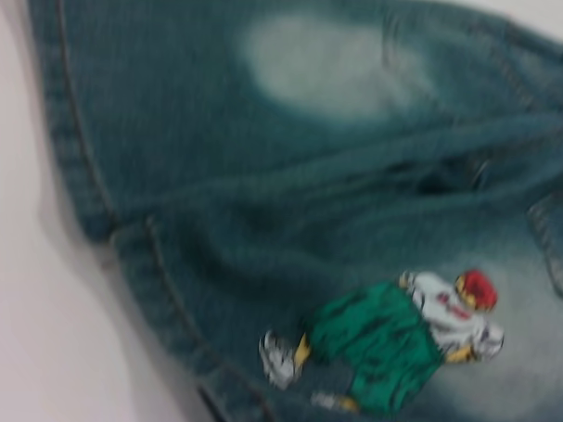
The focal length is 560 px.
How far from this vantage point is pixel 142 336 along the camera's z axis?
0.22 meters

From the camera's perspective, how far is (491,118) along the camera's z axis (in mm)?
409

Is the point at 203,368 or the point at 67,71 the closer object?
the point at 203,368

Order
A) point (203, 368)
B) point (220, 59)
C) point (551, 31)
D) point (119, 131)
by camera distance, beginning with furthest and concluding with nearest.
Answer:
point (551, 31)
point (220, 59)
point (119, 131)
point (203, 368)

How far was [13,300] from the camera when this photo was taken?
0.21m

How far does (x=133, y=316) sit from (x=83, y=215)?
50 mm

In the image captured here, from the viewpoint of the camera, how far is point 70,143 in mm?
258

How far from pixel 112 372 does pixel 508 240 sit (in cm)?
23.4

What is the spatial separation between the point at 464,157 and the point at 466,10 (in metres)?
0.21

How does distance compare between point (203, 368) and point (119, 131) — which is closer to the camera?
point (203, 368)

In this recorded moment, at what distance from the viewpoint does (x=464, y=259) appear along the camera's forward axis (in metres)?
0.31

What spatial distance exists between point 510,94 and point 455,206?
0.16m

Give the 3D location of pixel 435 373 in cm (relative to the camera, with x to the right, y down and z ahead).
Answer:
(6.9, 7.3, 25.7)

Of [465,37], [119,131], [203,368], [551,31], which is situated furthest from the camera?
[551,31]

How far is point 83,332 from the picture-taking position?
21.5 centimetres

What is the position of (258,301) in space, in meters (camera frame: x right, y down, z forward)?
(-0.010, 0.038, 0.238)

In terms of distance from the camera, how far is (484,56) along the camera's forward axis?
46.1 cm

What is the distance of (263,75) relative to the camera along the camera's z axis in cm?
34.1

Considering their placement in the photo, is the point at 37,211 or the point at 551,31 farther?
the point at 551,31

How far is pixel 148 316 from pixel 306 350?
6.6cm

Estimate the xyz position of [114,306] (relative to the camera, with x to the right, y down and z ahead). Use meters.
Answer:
(-0.067, 0.038, 0.225)

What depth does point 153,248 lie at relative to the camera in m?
0.24

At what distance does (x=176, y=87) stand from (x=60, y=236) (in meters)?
0.11
